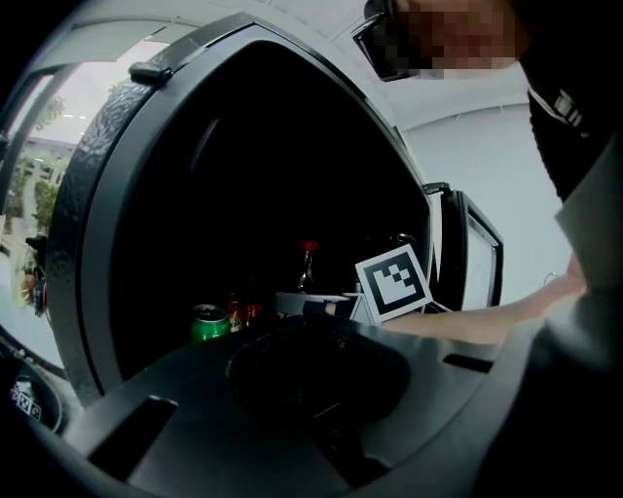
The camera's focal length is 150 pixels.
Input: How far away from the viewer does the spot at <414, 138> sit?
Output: It's 134 centimeters away.
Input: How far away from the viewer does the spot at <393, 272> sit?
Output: It's 14 centimeters away.
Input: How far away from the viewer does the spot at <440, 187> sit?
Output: It's 20 centimeters away.
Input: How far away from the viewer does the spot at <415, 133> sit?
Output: It's 133 centimeters away.
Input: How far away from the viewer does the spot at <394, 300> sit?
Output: It's 13 centimeters away.
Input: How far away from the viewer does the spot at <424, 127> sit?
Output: It's 123 centimeters away.
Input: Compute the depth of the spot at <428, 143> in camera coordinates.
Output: I'd say 120 centimeters.
